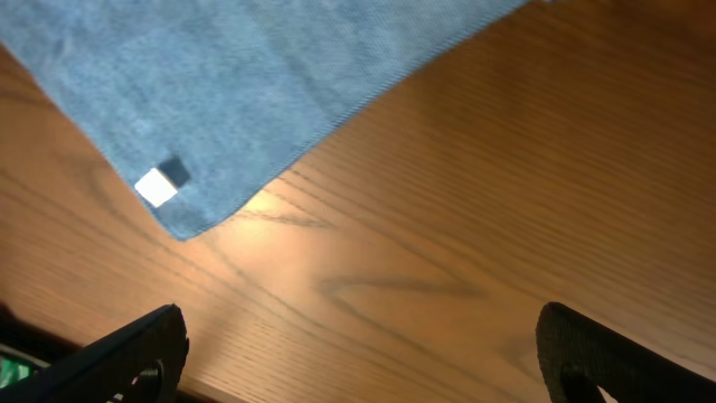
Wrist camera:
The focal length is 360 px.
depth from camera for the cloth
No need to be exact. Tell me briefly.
Roughly 221 mm from the viewpoint.
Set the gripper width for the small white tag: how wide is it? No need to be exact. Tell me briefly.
I'd estimate 22 mm.
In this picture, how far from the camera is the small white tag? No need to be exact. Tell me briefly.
I'd estimate 247 mm.
